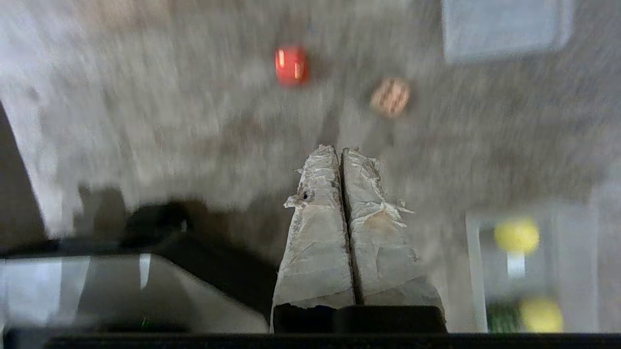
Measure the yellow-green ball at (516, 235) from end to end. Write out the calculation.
Real span ≈ 5.8 cm
Edge pixels: (516, 219), (516, 252)
Span in pixels = 252 − 219 = 33 px
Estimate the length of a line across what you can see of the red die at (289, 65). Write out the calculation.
Real span ≈ 4.9 cm
Edge pixels: (275, 67), (306, 64)
Span in pixels = √((306 − 275)² + (67 − 64)²) = 31 px
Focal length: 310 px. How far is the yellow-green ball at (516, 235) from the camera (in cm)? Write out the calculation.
Distance from the camera = focal length × real span / span in pixels = 310 × 5.8 / 33 = 54.5 cm
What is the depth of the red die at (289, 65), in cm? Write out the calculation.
Distance from the camera = focal length × real span / span in pixels = 310 × 4.9 / 31 = 49.0 cm
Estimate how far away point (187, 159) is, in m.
0.605
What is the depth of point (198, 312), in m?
0.386
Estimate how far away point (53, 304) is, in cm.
39.9
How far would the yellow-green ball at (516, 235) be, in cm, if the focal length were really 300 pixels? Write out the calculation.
Distance from the camera = focal length × real span / span in pixels = 300 × 5.8 / 33 = 52.7 cm
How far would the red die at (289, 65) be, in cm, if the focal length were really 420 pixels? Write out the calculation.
Distance from the camera = focal length × real span / span in pixels = 420 × 4.9 / 31 = 66.4 cm
